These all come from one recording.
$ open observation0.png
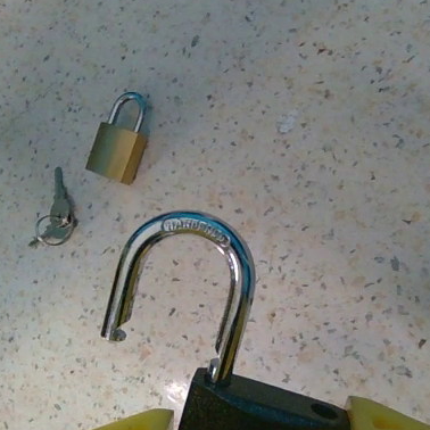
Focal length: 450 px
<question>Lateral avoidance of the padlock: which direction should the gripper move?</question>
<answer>Right</answer>
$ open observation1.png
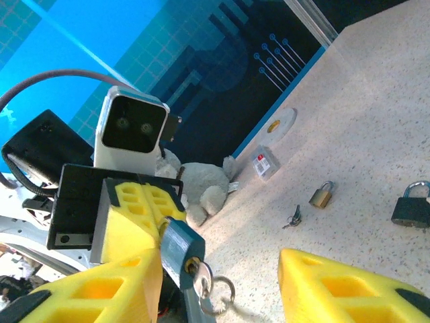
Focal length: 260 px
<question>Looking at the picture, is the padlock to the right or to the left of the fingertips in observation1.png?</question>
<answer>Right</answer>
